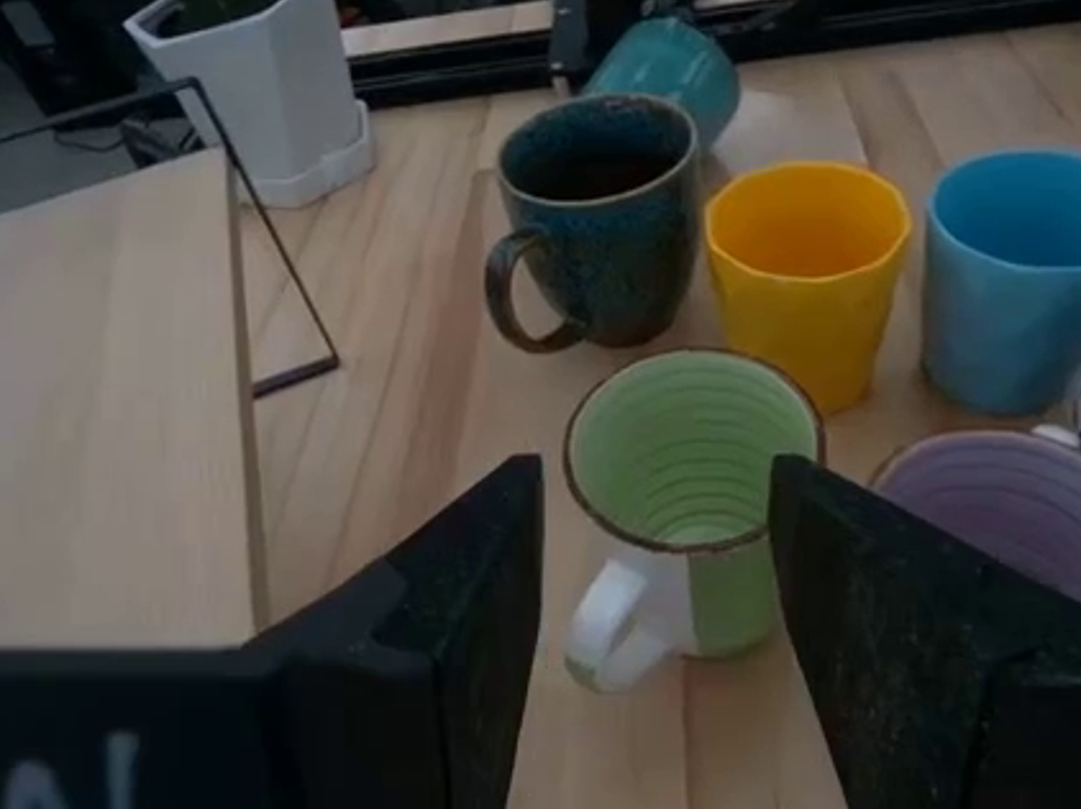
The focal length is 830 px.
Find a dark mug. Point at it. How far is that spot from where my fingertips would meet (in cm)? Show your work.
Where the fingertips would meet: pixel (671, 502), depth ≈ 11.0 cm
Dark mug: pixel (598, 160), depth ≈ 44.0 cm
Forward = object depth − fingertip depth = 44.0 − 11.0 = 33.0 cm
Right of the fingertips ≈ -0.8 cm
Down from the fingertips ≈ -12.4 cm
Straight-line distance = √(forward² + right² + down²) = √(33.0² + (-0.8)² + (-12.4)²) = 35.3 cm
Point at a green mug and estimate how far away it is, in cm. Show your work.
Position in the image: (682, 426)
Edges: (691, 349), (695, 656)
Apparent size = √((695 − 691)² + (656 − 349)²) = 307 px
Physical size ≈ 11.2 cm
Distance from the camera = focal length × physical size ÷ apparent size = 830 × 11.2 ÷ 307 = 30.3 cm
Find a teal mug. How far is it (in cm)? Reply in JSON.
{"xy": [667, 62], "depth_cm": 52.2}
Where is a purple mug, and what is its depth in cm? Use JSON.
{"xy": [1002, 487], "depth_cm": 27.2}
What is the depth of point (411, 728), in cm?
5.2
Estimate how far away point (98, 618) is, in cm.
20.8
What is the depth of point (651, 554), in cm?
25.0
